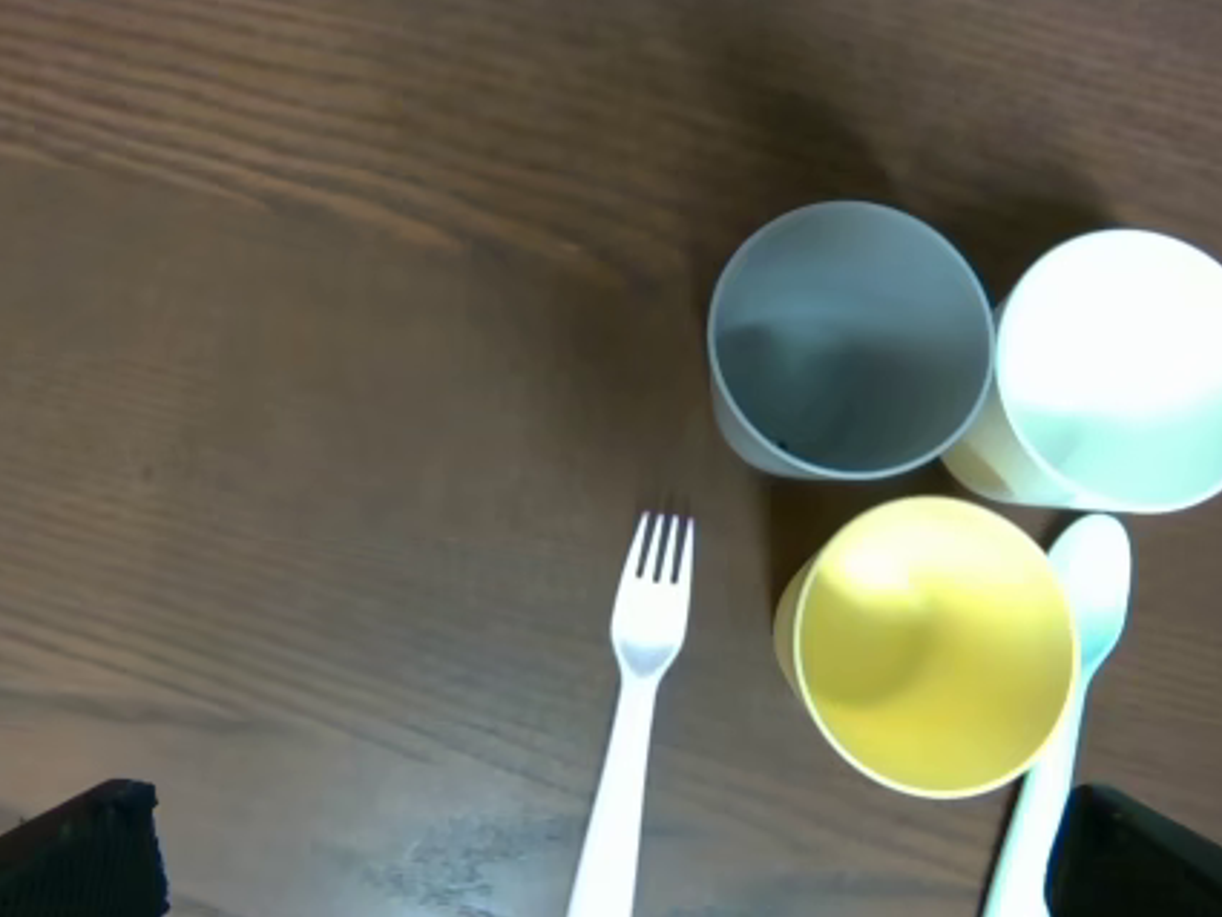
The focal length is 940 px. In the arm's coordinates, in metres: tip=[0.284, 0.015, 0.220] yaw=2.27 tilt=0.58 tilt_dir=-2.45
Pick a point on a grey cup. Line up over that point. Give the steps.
Grey cup: pixel (852, 329)
Where the gripper would land: (587, 681)
Error right in the picture ≈ 0.088 m
Error up in the picture ≈ 0.119 m
Picture right, in the arm's axes = (cos(yaw), sin(yaw)) = (cos(2.27), sin(2.27)) = (-0.644, 0.765)
Picture up, in the arm's axes = (-sin(yaw), cos(yaw)) = (-0.765, -0.644)
Move = error right × picture right + error up × picture up = 0.088 × (-0.644, 0.765) + 0.119 × (-0.765, -0.644) = (-0.148, -0.009) m
Target = tip + move = (0.284, 0.015) + (-0.148, -0.009) = (0.136, 0.006) m
Distance to move = √((-0.148)² + (-0.009)²) = 0.148 m
Lined up to begin with (within 0.02 m)? 0.148 ≥ 0.02, so no
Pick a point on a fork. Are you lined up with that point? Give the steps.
Fork: pixel (654, 587)
Where the gripper would land: (587, 681)
Error right in the picture ≈ 0.023 m
Error up in the picture ≈ 0.032 m
Picture right, in the arm's axes = (cos(yaw), sin(yaw)) = (cos(2.27), sin(2.27)) = (-0.644, 0.765)
Picture up, in the arm's axes = (-sin(yaw), cos(yaw)) = (-0.765, -0.644)
Move = error right × picture right + error up × picture up = 0.023 × (-0.644, 0.765) + 0.032 × (-0.765, -0.644) = (-0.039, -0.003) m
Target = tip + move = (0.284, 0.015) + (-0.039, -0.003) = (0.245, 0.012) m
Distance to move = √((-0.039)² + (-0.003)²) = 0.039 m
Lined up (within 0.02 m)? 0.039 ≥ 0.02, so no
